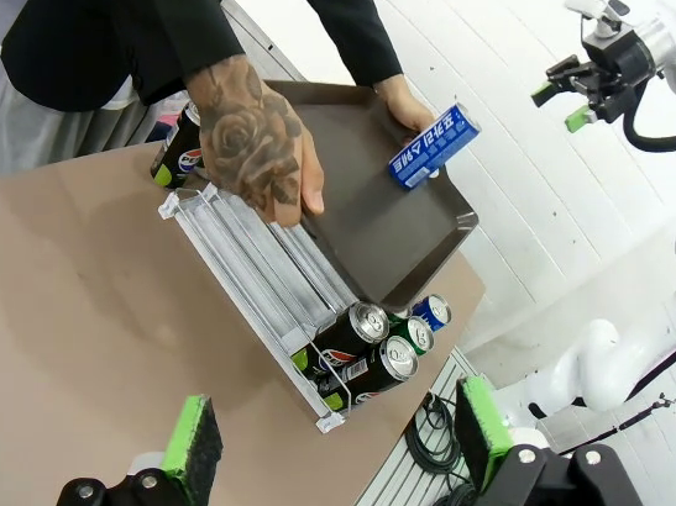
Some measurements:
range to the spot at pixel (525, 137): 5.9 ft
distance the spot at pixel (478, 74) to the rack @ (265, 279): 5.3 ft
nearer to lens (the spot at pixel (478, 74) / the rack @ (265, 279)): The rack @ (265, 279)
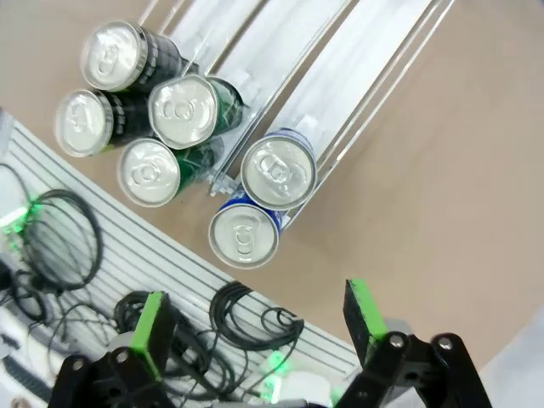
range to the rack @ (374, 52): 0.9 ft
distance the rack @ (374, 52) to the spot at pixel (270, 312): 1.6 ft
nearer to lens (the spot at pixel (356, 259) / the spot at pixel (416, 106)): The spot at pixel (416, 106)
